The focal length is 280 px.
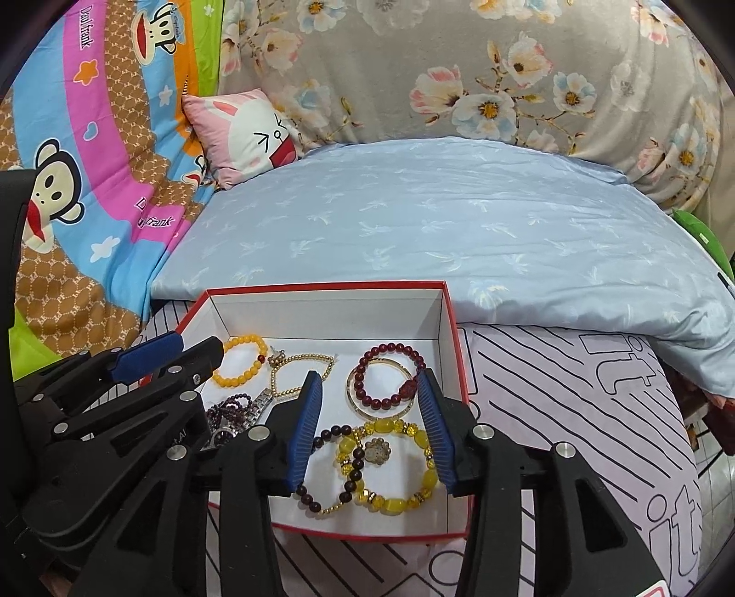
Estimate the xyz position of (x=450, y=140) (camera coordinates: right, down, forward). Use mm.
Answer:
(273, -563, 804)

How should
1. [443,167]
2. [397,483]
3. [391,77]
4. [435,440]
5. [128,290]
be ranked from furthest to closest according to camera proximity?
[391,77], [443,167], [128,290], [397,483], [435,440]

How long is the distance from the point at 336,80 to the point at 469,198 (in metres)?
0.688

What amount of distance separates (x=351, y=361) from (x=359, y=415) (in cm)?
5.6

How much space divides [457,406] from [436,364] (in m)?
0.151

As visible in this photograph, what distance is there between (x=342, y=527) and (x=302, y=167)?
84.3 centimetres

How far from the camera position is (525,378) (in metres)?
0.213

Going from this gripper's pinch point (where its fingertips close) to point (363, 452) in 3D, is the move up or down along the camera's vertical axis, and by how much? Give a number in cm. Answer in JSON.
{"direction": "down", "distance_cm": 5.7}

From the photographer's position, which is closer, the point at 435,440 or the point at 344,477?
the point at 435,440

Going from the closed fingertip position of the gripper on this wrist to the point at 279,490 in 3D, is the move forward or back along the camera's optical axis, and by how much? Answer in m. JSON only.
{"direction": "back", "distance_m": 0.066}

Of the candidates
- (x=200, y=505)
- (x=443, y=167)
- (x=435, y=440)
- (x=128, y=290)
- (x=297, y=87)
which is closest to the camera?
(x=200, y=505)

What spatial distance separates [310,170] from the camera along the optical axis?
70.4cm

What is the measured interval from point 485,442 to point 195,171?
805mm

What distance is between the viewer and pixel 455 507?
13.5 centimetres

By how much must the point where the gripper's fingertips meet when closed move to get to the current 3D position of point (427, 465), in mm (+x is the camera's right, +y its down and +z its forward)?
(39, 71, 42)

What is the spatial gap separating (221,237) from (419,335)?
1.200ft

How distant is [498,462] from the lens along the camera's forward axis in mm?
62

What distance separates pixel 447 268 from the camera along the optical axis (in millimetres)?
291

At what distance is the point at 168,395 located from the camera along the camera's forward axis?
8.5cm

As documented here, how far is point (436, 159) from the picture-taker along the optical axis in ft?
2.289

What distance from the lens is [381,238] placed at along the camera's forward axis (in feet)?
1.167

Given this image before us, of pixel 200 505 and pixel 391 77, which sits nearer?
pixel 200 505

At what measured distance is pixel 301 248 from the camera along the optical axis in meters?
0.353

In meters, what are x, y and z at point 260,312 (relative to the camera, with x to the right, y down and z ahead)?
(-0.105, 0.003, 0.261)

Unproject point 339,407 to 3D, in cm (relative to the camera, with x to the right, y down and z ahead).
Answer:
(-2.3, 7.8, 21.7)

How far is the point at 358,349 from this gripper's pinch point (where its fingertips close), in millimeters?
133

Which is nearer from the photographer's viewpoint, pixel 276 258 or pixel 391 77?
pixel 276 258
